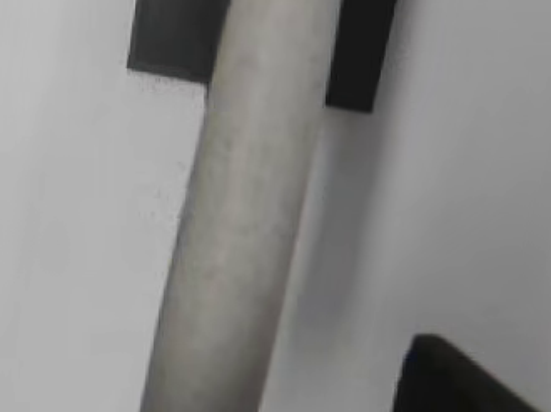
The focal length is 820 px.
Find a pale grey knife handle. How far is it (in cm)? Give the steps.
Position in the image: (226, 292)
Edge pixels: (190, 185), (301, 210)
Span in the image = √((301 − 190)² + (210 − 185)²) = 114 px
True span ≈ 1.8 cm
Depth = focal length × true span ÷ span in the image = 820 × 1.8 ÷ 114 = 12.9 cm
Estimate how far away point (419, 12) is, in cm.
25.5
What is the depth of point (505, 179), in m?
0.266
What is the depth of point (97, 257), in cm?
27.8
